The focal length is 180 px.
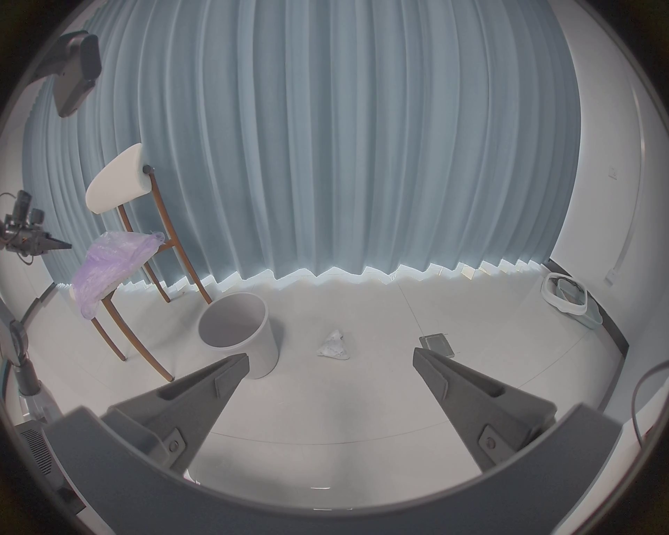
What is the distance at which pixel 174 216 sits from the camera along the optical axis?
2.374 ft

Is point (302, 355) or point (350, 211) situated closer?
point (302, 355)

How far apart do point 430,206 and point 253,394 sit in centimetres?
102.0

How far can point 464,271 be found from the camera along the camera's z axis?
916 mm

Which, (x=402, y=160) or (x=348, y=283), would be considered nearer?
(x=402, y=160)

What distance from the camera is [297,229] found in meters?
0.867

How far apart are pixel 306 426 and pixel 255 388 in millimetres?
208

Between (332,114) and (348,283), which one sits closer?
(332,114)

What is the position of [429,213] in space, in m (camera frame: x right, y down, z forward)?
(0.444, -0.253, 0.774)

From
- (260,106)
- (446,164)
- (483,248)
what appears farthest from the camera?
(483,248)

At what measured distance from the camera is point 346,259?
950 millimetres

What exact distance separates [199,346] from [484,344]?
1.156 meters

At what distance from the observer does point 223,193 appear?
676 mm

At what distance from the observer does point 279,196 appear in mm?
746

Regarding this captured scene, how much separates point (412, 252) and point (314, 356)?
690 millimetres

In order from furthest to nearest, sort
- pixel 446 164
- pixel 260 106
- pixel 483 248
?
pixel 483 248 → pixel 446 164 → pixel 260 106

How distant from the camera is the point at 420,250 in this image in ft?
2.931

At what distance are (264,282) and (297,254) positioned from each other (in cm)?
24.2

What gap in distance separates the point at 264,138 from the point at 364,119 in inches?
15.03

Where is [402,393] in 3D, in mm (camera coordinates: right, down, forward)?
(211, 386, 469)

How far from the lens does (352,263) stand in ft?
3.098

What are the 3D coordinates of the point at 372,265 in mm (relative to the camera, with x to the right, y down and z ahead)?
(203, -10, 956)

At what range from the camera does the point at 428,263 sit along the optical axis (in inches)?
36.21
